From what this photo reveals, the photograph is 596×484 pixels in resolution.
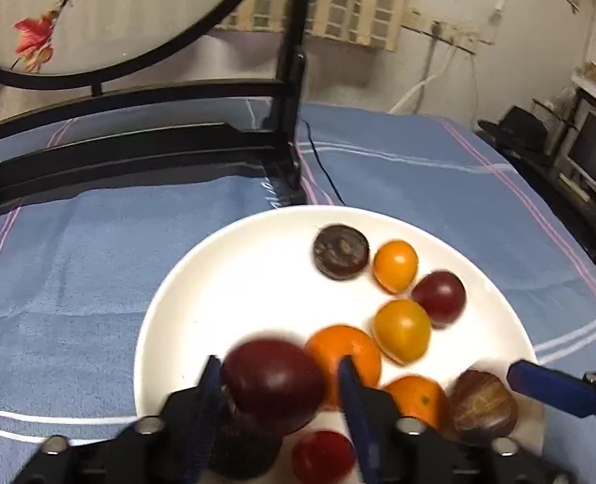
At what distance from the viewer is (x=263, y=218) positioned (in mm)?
235

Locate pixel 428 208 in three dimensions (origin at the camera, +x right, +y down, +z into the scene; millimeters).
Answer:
(149, -42, 353)

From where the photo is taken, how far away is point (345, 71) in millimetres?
944

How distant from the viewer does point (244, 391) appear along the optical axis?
0.09 m

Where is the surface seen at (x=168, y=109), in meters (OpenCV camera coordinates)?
(-0.188, -0.204, 0.430)

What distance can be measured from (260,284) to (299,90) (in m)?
0.18

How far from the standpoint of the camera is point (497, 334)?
20.6cm

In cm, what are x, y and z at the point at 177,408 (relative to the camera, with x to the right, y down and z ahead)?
(-3.5, 4.8, 8.1)

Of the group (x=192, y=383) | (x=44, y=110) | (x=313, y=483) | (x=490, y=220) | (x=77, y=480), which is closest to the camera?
(x=77, y=480)

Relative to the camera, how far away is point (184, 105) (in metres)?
0.44

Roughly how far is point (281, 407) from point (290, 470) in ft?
0.26

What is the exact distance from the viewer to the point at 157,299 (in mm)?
166

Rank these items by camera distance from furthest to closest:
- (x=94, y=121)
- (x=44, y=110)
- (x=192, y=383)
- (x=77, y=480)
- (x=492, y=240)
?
1. (x=94, y=121)
2. (x=492, y=240)
3. (x=44, y=110)
4. (x=192, y=383)
5. (x=77, y=480)

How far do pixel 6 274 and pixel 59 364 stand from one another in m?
0.11

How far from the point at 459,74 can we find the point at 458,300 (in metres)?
1.16

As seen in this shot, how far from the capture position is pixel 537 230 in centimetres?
36.7

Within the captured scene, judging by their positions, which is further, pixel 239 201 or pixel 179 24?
pixel 239 201

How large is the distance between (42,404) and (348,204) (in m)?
0.32

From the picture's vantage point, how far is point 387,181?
1.237ft

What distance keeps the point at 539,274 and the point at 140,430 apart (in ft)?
1.32

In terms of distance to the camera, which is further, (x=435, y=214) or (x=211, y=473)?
(x=435, y=214)

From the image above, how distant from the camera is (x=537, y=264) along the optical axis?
0.32 m

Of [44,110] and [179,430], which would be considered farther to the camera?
[44,110]
